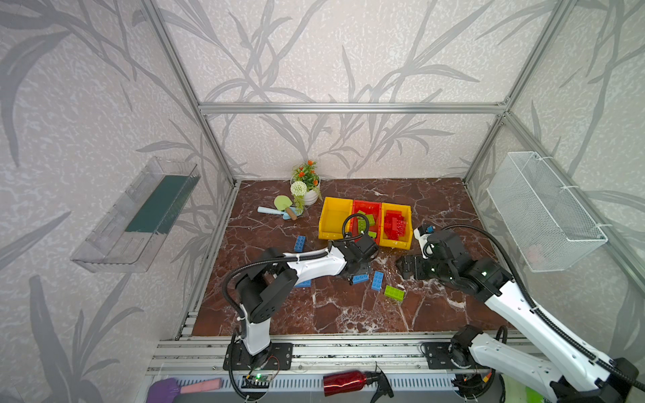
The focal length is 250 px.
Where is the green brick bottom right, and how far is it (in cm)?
(391, 291), 86.6 cm
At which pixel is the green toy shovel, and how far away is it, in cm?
(282, 203), 113.5 cm
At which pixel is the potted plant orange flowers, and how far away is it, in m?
(305, 185), 1.010 m
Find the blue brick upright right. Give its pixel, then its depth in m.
(376, 285), 0.881 m
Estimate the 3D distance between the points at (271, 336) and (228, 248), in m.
0.388
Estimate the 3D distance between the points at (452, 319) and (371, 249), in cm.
38.9
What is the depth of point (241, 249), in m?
0.990
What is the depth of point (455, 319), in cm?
82.0
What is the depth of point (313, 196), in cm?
108.3
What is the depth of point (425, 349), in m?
0.758
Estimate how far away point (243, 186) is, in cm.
121.3
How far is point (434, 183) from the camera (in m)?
1.227
